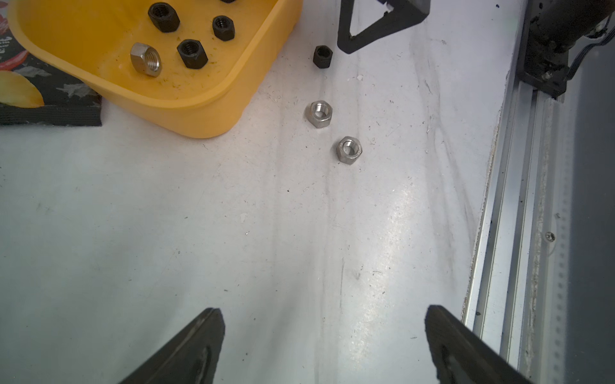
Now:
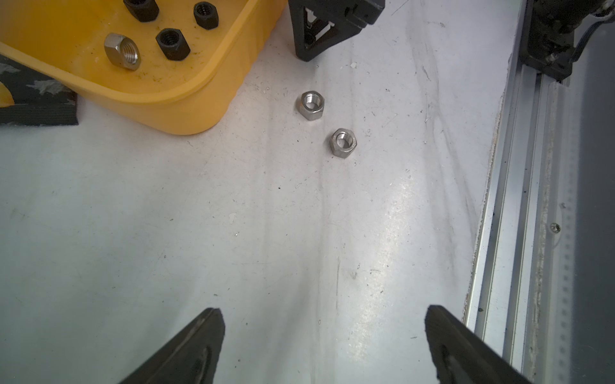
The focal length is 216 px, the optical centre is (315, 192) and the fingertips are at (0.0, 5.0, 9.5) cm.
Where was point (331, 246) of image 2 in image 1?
[335, 247]
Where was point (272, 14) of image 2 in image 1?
[286, 27]
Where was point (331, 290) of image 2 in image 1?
[335, 289]
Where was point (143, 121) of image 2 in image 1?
[163, 124]
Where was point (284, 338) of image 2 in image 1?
[290, 334]
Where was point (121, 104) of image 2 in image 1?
[143, 107]
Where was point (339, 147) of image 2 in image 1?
[345, 154]
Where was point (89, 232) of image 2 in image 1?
[109, 226]
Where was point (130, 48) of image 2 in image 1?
[153, 57]
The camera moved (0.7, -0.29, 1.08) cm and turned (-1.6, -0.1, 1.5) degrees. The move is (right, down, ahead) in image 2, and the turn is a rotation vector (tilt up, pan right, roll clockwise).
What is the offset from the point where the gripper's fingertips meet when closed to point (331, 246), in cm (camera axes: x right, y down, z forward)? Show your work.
Same point in image 1: (335, 247)
Lens distortion: small
Without the rotation = (335, 247) rotated by (1.6, 0.1, -1.5) degrees = (337, 240)
Parallax in x = 337 − 331 = 6 px, too small to triangulate
Estimated depth ≈ 19.3 cm
Right of the camera ≈ 1.4 cm
Down from the camera ≈ 4.6 cm
From the fingertips = (right, down, depth) − fingertips = (1.4, 4.6, 19.3) − (0.0, 5.0, 9.5) = (1.4, -0.4, 9.8) cm
Between the fingers? no
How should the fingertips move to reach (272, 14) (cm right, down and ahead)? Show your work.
Same point in image 1: (286, 27)
Lens distortion: small
Without the rotation = (286, 27) rotated by (1.6, 0.1, -1.5) degrees = (281, 18)
Parallax in x = 281 − 272 = 9 px, too small to triangulate
Estimated depth ≈ 20.9 cm
Right of the camera ≈ -4.2 cm
Down from the camera ≈ -16.2 cm
From the fingertips = (right, down, depth) − fingertips = (-4.2, -16.2, 20.9) − (0.0, 5.0, 9.5) = (-4.2, -21.2, 11.4) cm
Between the fingers? no
